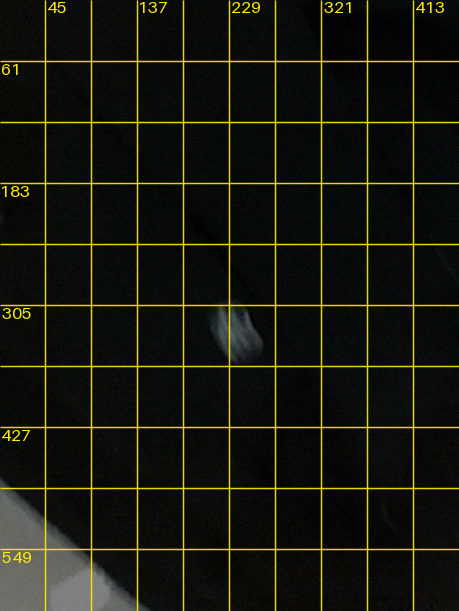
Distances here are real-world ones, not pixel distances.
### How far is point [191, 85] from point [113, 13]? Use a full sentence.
The real-world distance between point [191, 85] and point [113, 13] is approximately 1.1 inches.

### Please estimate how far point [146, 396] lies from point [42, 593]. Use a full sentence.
The estimated distance from point [42, 593] to point [146, 396] is 3.9 inches.

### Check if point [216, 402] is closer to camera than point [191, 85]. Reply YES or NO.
NO.

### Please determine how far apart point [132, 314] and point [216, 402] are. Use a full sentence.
The direct distance between point [132, 314] and point [216, 402] works out to 1.5 inches.

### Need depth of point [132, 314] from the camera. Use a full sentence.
The range from the camera to point [132, 314] is 7.5 inches.

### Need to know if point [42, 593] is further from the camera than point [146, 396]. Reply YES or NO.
YES.

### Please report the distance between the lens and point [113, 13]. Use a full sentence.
Relative to the camera, point [113, 13] sits at a depth of 6.3 inches.

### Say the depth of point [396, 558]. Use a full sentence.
Point [396, 558] sits 9.6 inches from the camera.

